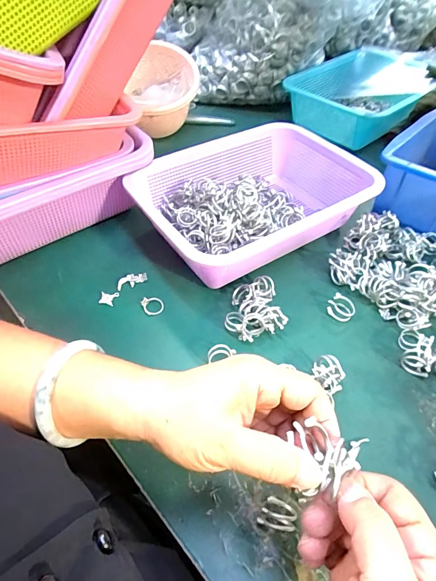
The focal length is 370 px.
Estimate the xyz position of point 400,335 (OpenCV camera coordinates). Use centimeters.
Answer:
(18.2, 4.5, 36.6)

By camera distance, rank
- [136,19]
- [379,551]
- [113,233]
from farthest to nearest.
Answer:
[113,233]
[136,19]
[379,551]

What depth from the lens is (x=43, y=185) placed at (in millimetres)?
378

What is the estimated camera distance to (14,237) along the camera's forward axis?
39.6 cm

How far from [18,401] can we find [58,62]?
0.286 metres

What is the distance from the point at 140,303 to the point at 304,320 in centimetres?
17.4

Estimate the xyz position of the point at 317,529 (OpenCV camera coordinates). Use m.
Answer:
(0.054, 0.130, 0.199)

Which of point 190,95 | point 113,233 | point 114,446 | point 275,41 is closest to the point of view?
point 114,446

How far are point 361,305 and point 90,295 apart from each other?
11.54 inches

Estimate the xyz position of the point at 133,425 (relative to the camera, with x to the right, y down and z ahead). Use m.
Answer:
(-0.048, 0.077, 0.210)

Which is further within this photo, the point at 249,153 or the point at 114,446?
the point at 249,153

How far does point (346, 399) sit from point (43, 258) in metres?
0.368

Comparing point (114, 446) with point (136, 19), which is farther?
point (136, 19)

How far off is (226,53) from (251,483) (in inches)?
27.28

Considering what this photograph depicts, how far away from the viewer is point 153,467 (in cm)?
28.7

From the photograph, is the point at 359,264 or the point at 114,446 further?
the point at 359,264

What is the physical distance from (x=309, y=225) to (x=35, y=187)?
11.18 inches

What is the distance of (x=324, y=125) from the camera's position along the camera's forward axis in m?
0.606

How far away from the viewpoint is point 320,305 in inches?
15.62

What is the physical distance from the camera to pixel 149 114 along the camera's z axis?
557mm

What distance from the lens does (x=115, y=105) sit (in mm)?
429

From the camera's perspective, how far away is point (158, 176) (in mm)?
458

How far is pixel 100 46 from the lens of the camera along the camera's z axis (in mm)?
364
